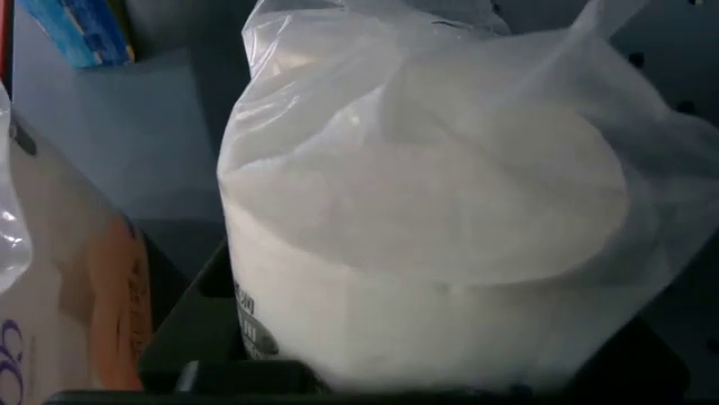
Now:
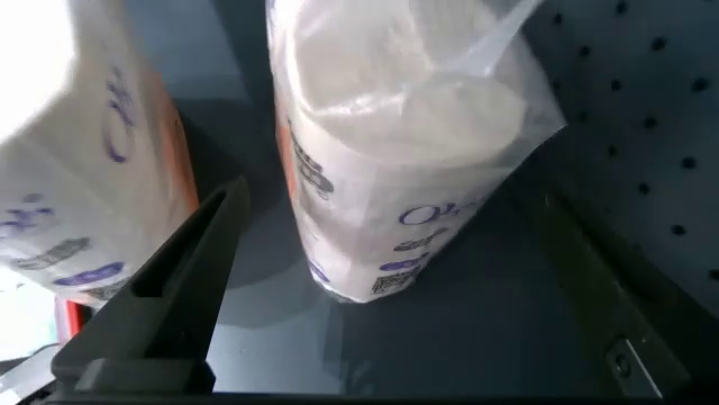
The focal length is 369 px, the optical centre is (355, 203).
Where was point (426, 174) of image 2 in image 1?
moved
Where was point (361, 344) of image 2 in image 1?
out of view
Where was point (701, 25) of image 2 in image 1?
out of view
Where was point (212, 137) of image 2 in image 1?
[179, 271]
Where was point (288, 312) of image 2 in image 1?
out of view
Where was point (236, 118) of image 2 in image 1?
[210, 245]
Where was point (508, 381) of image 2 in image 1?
out of view
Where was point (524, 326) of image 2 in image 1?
out of view
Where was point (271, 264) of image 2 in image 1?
out of view
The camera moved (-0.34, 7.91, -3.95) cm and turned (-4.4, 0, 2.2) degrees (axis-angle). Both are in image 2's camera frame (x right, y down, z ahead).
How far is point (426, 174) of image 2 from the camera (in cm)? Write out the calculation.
Match in image 1: it moved, so can't triangulate
Depth by eye: about 9.7 cm
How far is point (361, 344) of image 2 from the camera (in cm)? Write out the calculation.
Match in image 1: out of view, so can't triangulate
Depth by eye: about 21.4 cm
